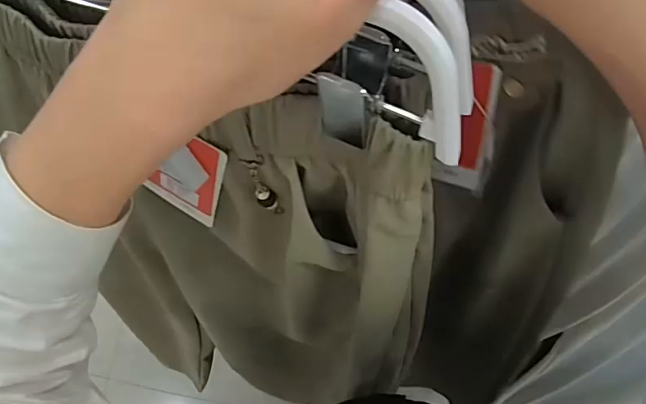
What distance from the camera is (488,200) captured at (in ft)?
1.115

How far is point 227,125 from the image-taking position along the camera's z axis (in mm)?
231

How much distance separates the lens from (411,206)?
23.7cm

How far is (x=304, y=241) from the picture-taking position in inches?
11.80

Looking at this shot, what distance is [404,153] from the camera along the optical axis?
199 millimetres

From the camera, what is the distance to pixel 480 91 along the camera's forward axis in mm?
282
